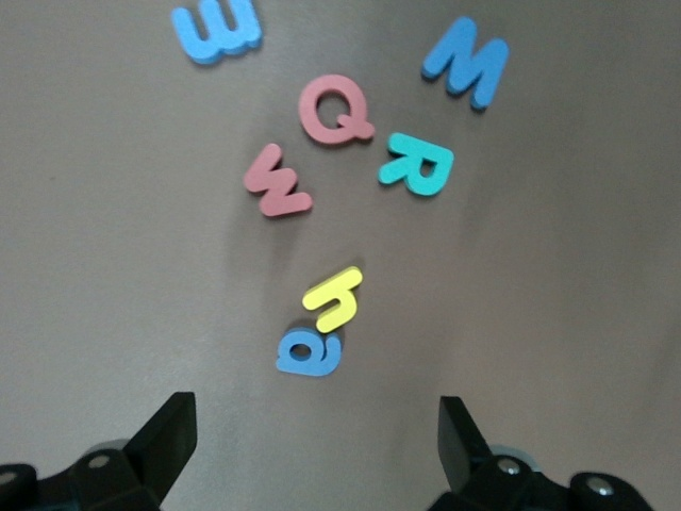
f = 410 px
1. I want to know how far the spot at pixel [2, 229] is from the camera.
7.9 inches.
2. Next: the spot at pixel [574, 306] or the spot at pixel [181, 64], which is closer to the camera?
The spot at pixel [181, 64].
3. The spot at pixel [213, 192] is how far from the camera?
8.2 inches.
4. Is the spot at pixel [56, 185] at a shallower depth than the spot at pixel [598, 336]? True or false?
True.
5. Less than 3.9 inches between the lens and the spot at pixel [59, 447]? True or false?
False.
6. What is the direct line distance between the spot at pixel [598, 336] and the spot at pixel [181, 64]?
10.6 inches.
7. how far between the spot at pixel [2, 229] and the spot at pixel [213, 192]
4.1 inches.
